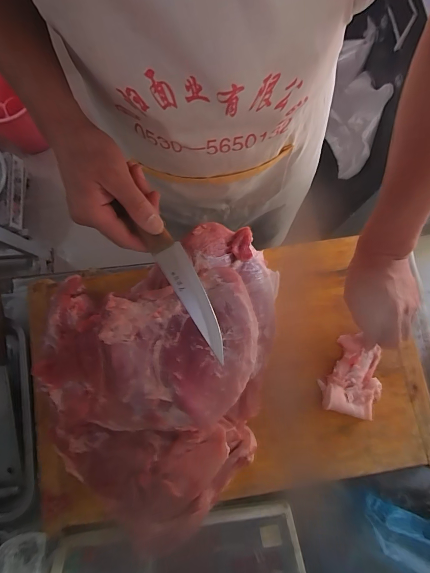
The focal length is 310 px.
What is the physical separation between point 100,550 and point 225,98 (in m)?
0.586

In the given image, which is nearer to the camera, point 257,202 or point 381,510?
point 381,510

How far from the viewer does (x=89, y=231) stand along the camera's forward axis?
162.0cm

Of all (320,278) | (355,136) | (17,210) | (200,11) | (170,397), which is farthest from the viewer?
(17,210)

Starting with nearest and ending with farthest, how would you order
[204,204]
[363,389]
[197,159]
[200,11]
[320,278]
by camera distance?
[200,11] → [197,159] → [363,389] → [320,278] → [204,204]

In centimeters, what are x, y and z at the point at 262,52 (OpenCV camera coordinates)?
(3.7, -18.2, 23.8)

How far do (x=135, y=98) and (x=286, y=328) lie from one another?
1.216 feet

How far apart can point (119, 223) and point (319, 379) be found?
1.188ft

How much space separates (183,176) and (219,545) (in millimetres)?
530

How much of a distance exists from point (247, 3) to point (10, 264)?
1723mm

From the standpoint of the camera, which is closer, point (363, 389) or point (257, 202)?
point (363, 389)

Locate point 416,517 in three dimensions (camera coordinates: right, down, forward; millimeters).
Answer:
(263, 302, 400)

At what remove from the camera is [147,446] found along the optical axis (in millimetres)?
394

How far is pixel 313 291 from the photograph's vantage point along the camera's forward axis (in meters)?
0.500

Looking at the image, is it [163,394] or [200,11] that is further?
[163,394]

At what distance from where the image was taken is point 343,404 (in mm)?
442

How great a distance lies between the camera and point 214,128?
339 millimetres

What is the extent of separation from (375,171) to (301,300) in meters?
0.633

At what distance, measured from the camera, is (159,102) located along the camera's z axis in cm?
30.9

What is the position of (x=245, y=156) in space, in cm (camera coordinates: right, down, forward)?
(4.1, -17.5, 41.2)

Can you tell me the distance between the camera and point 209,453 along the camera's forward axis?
15.53 inches

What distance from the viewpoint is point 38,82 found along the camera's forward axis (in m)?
0.292

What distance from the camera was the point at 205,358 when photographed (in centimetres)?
34.7
